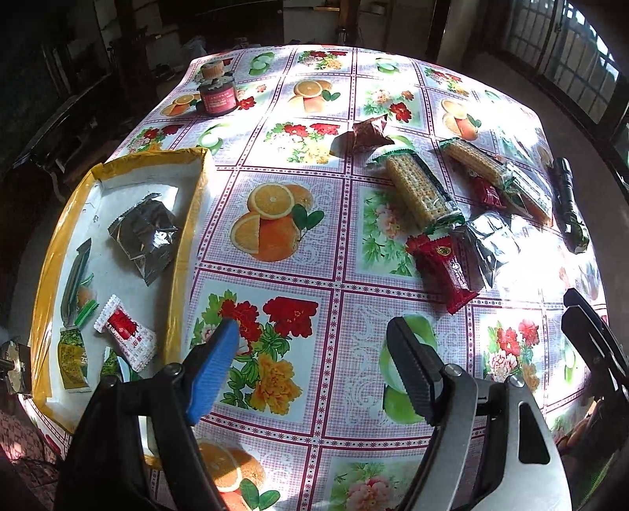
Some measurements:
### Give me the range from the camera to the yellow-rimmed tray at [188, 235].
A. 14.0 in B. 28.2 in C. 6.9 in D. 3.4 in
C

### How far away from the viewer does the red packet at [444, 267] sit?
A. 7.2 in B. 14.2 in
A

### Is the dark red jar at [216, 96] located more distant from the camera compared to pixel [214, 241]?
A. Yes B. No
A

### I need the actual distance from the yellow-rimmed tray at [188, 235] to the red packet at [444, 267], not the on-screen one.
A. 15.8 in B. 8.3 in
B

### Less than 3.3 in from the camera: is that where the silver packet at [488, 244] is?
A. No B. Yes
A

